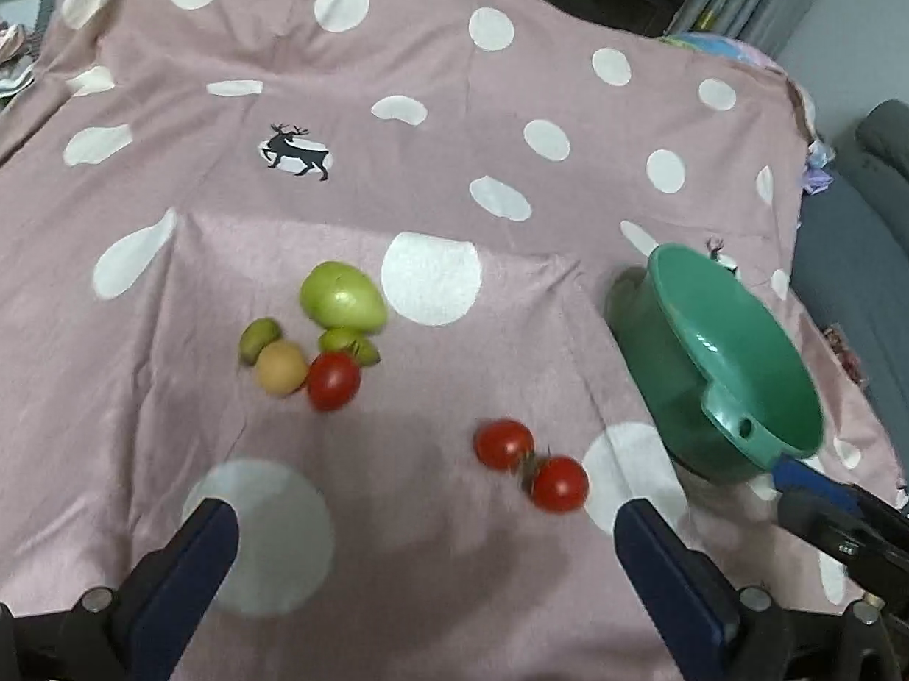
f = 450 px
gripper opening for the red tomato at (333, 376)	26 millimetres
the big green fruit at (338, 293)_width	47 millimetres
depth order the cloth at (419, 659) vs the red tomato at (333, 376) - farther	The red tomato
